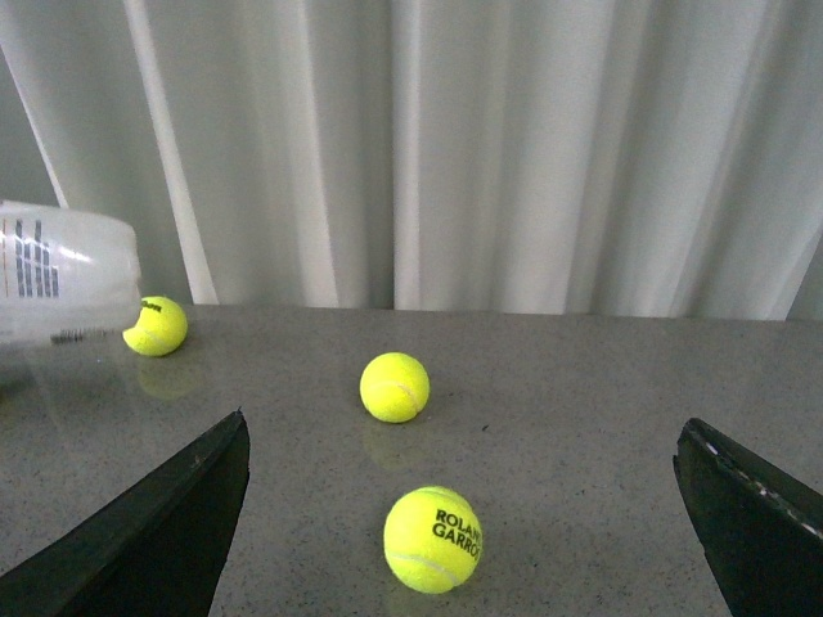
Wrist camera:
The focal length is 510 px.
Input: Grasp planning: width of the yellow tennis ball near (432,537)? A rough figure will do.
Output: 64 mm.
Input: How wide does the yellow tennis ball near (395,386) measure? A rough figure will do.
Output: 65 mm.
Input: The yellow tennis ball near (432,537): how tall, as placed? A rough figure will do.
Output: 69 mm.
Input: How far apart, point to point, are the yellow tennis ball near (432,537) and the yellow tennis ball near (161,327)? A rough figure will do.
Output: 403 mm.
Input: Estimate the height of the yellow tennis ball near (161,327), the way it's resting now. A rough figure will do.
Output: 67 mm.
